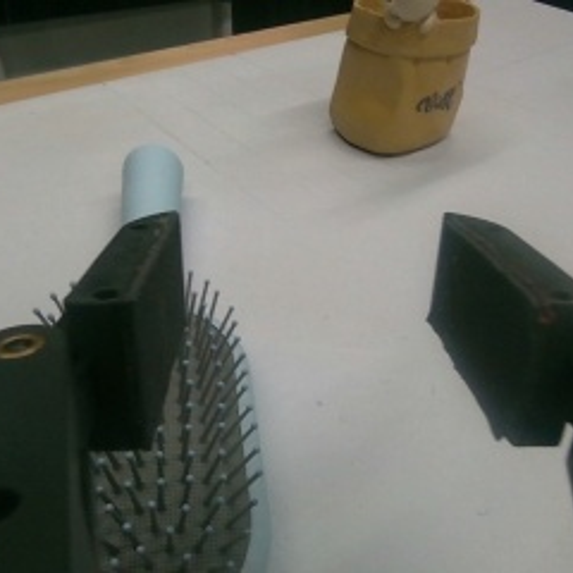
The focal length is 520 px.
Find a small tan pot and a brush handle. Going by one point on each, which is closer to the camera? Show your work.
Small tan pot: at (397, 89), depth ≈ 29.6 cm
Brush handle: at (151, 165), depth ≈ 26.2 cm
Depths: 26.2 < 29.6
Answer: brush handle
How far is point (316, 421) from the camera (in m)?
0.18
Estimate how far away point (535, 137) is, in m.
0.35
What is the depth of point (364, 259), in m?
0.25
